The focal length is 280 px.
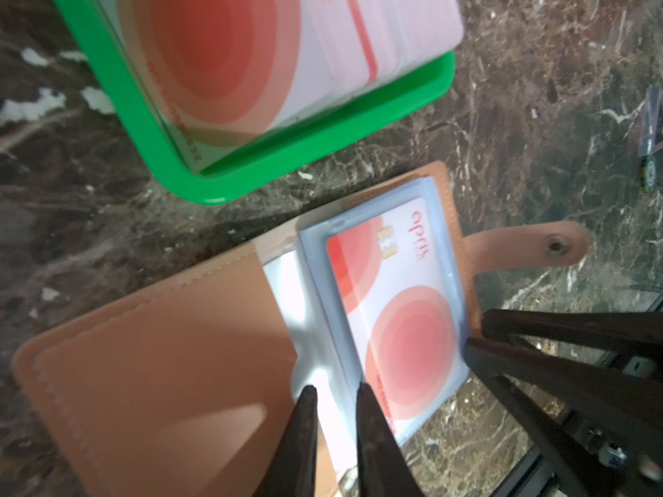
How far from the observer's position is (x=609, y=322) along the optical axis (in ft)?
0.328

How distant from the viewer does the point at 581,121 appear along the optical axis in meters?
0.221

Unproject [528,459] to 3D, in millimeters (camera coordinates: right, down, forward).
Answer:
(149, 149, 212)

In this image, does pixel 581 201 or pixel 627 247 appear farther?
pixel 627 247

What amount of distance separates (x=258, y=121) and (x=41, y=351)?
0.081 metres

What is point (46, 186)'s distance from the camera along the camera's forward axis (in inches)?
2.93

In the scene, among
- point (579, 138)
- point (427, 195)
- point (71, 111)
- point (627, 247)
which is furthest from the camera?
point (627, 247)

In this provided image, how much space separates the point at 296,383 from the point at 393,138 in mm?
107

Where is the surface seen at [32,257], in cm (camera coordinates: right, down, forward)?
(-7.9, 0.2, 7.4)

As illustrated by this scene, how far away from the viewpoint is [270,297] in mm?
100

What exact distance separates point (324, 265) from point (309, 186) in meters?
0.031

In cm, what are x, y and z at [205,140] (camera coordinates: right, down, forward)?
(-3.6, -3.0, 8.1)

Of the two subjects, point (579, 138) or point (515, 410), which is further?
point (579, 138)

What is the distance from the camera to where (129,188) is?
0.083 m

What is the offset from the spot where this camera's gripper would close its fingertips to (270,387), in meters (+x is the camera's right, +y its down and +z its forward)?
(-0.022, -0.003, 0.003)

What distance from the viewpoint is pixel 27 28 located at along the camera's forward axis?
0.070m

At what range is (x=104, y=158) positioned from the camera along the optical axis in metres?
0.080

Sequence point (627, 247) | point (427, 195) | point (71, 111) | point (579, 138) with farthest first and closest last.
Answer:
point (627, 247)
point (579, 138)
point (427, 195)
point (71, 111)

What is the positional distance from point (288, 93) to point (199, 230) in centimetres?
5.3

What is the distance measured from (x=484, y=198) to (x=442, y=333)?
0.294 feet

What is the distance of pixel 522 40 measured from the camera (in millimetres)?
175

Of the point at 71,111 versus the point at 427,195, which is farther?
the point at 427,195

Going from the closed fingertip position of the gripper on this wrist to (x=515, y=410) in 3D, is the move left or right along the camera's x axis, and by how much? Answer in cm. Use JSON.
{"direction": "right", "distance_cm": 7.4}

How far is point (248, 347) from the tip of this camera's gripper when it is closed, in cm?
3.4

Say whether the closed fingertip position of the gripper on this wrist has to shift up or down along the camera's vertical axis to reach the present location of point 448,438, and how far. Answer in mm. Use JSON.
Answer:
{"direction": "down", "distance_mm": 56}

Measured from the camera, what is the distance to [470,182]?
159 mm

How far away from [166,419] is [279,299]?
0.047m
